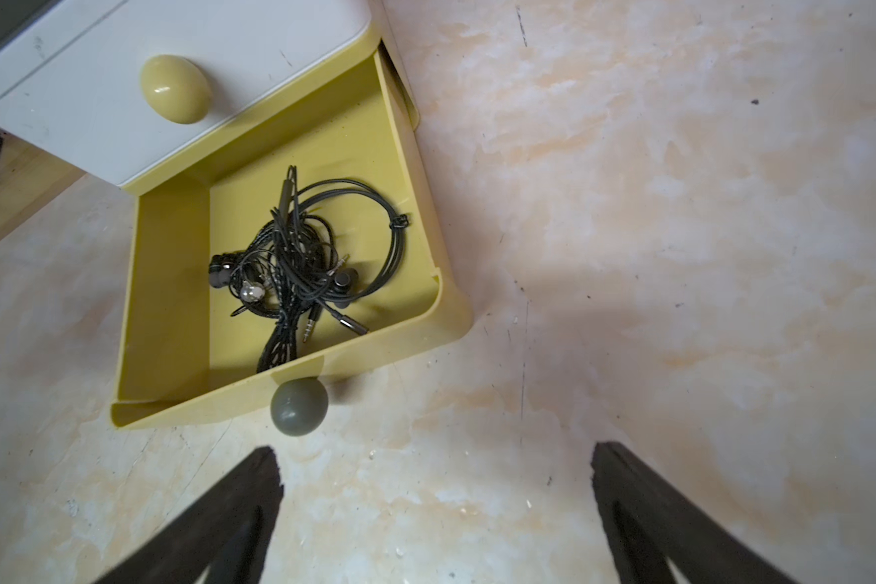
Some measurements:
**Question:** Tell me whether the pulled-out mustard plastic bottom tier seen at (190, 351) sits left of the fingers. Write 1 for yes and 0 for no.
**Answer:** 1

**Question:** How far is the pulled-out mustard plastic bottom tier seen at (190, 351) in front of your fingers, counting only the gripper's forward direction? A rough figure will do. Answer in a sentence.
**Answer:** The fingertips would draw even with the pulled-out mustard plastic bottom tier seen at (190, 351) after a forward move of 12 cm.

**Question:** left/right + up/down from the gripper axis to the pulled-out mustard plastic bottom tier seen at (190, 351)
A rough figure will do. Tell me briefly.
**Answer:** Move 17 cm left and 6 cm down.

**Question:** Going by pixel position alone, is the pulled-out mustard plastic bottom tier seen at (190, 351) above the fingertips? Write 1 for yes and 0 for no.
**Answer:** 1.

